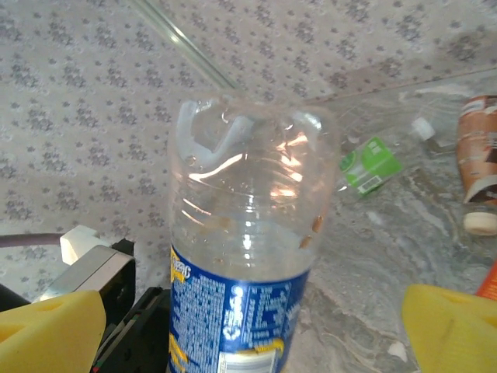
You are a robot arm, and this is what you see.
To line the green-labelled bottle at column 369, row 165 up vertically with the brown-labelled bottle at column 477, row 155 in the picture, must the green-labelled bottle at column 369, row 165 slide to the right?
yes
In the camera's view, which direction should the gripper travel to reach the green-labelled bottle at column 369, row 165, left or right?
right
